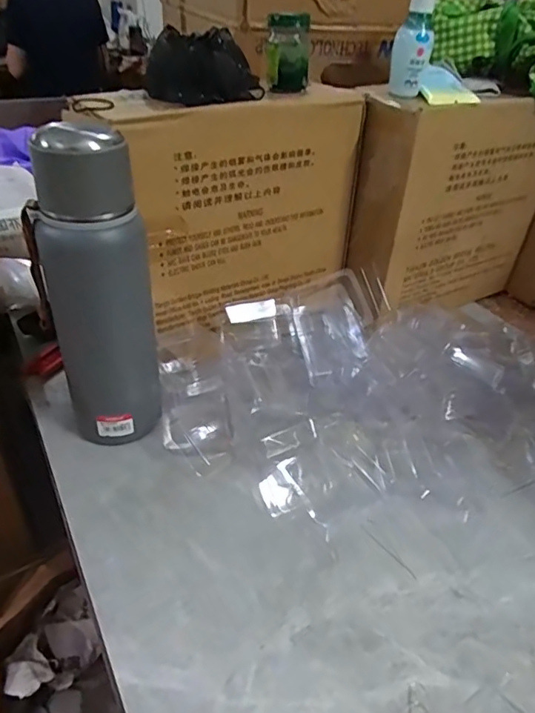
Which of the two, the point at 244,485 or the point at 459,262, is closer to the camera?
the point at 244,485

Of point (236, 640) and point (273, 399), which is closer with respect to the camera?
point (236, 640)

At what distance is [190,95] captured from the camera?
0.486 meters

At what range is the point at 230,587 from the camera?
0.389 metres

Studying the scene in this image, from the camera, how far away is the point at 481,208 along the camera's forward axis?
0.651 metres

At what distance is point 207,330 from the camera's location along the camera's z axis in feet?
1.946

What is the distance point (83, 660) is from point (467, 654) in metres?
0.492

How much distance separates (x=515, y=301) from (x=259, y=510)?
578 millimetres

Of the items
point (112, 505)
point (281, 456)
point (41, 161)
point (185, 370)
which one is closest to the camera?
point (41, 161)

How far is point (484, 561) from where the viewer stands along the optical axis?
1.367ft

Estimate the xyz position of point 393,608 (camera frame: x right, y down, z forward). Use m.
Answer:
(0.093, 0.185, 0.380)

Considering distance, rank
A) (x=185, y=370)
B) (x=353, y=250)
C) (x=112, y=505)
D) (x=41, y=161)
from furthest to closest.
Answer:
(x=353, y=250), (x=185, y=370), (x=112, y=505), (x=41, y=161)

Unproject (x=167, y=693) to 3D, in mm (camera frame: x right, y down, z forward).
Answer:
(-64, 215, 330)

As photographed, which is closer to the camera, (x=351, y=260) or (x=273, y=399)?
(x=273, y=399)

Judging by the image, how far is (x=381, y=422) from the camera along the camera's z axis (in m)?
0.530

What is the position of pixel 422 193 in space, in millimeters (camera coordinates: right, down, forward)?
(172, -180, 572)

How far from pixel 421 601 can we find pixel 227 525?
0.531ft

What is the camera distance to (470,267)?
2.315 feet

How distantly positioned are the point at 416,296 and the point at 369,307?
8.2cm

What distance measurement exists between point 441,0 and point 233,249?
0.405m

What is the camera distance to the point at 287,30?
1.676ft

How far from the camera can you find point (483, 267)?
72.5 cm

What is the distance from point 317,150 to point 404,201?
0.363 ft
